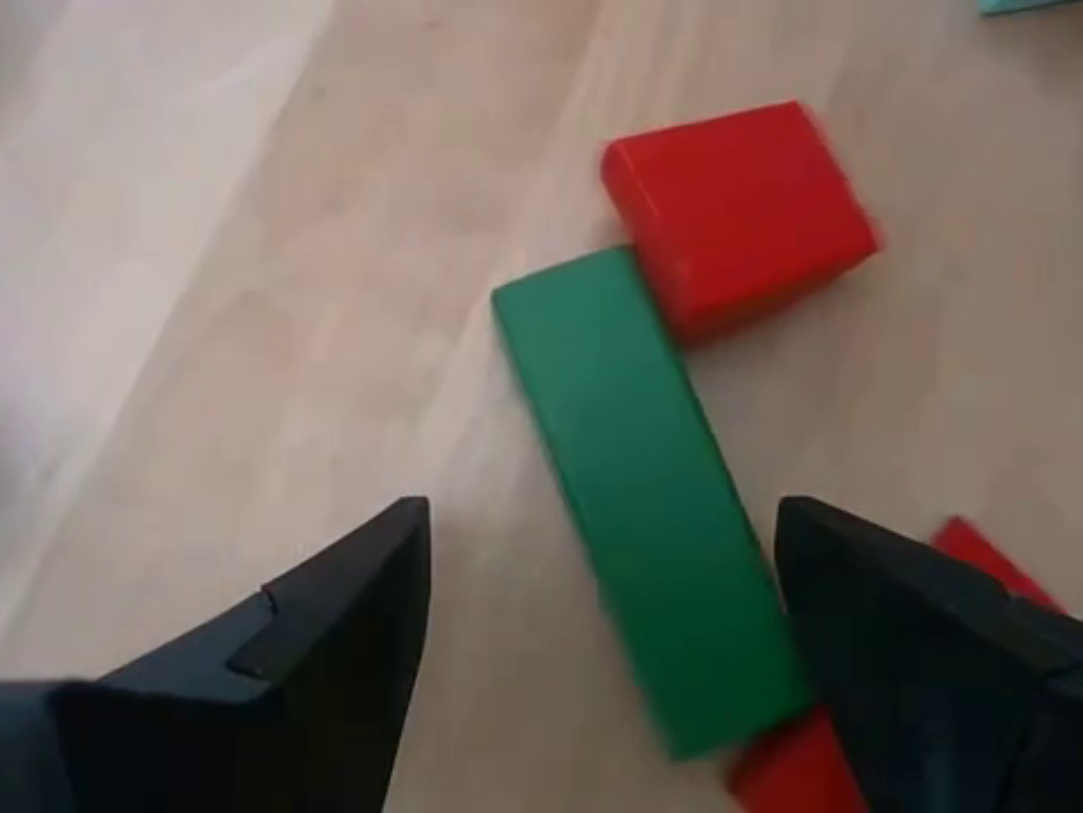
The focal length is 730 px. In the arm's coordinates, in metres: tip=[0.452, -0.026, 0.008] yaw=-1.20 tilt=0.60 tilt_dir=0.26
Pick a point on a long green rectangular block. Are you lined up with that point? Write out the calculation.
Long green rectangular block: pixel (650, 491)
Going straight down, the gripper lands at: (598, 540)
Gap right in the picture: about 0.007 m
Gap up in the picture: about 0.007 m
Picture right, in the arm's axes = (cos(yaw), sin(yaw)) = (cos(-1.20), sin(-1.20)) = (0.362, -0.932)
Picture up, in the arm's axes = (-sin(yaw), cos(yaw)) = (0.932, 0.362)
Move = gap right * picture right + gap up * picture up = 0.007 * (0.362, -0.932) + 0.007 * (0.932, 0.362) = (0.009, -0.004) m
New position = tip + move = (0.452, -0.026) + (0.009, -0.004) = (0.461, -0.030) m
Length of the move = sqrt(0.009^2 + (-0.004)^2) = 0.010 m
Lined up (within 0.02 m)? 0.010 < 0.02, so yes
